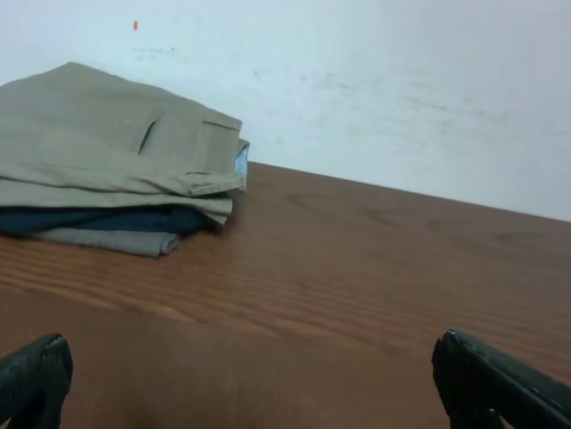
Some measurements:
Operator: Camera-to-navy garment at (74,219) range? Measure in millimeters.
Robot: 354
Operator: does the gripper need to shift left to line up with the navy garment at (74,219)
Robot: yes
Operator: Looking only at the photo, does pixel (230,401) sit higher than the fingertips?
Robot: no
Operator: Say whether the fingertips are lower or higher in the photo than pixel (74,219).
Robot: lower
